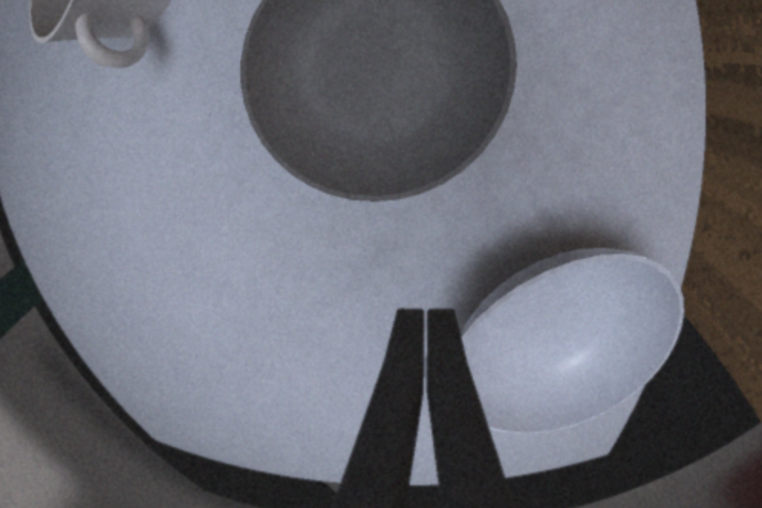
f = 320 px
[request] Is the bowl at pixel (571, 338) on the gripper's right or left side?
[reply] right
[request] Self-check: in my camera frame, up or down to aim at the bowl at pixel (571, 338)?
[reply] down
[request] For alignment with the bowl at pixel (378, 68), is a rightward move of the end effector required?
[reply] nope
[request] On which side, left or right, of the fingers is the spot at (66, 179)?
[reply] left
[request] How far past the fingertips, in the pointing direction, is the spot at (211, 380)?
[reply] 9.2 cm
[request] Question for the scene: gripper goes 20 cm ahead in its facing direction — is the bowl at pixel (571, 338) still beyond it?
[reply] nope
